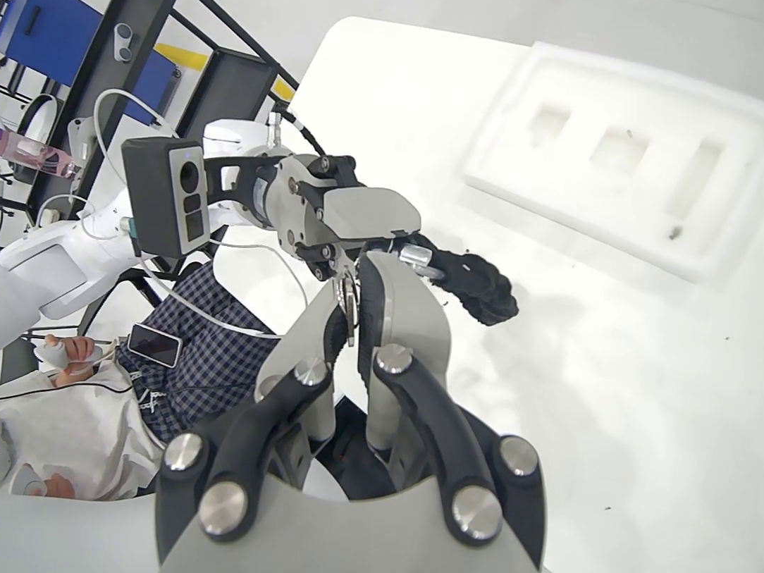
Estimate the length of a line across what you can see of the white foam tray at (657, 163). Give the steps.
Real span ≈ 21.0 cm
Opposite edges: (589, 235), (660, 70)
Span in pixels = √((660 − 589)² + (235 − 70)²) = 180 px
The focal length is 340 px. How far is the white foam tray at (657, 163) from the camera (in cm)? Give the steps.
Distance from the camera = focal length × real span ÷ span in pixels = 340 × 21.0 ÷ 180 = 39.7 cm
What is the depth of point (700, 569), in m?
0.309
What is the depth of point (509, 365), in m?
0.437
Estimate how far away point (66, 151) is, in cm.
94.5
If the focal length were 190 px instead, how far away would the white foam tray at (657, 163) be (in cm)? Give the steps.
Distance from the camera = focal length × real span ÷ span in pixels = 190 × 21.0 ÷ 180 = 22.2 cm
